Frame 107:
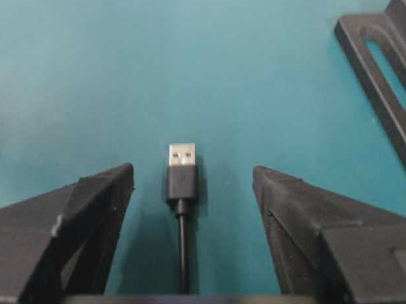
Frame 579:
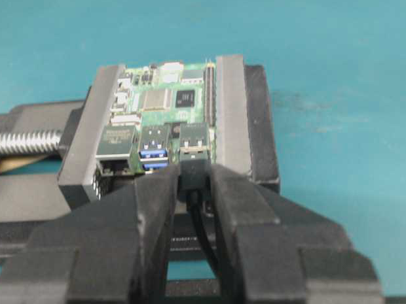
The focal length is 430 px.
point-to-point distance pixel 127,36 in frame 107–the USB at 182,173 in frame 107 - 10.3 centimetres.
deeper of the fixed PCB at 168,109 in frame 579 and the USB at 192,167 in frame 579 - The fixed PCB.
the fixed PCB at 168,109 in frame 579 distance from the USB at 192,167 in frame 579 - 8.1 centimetres.
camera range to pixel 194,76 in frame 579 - 25.5 centimetres.
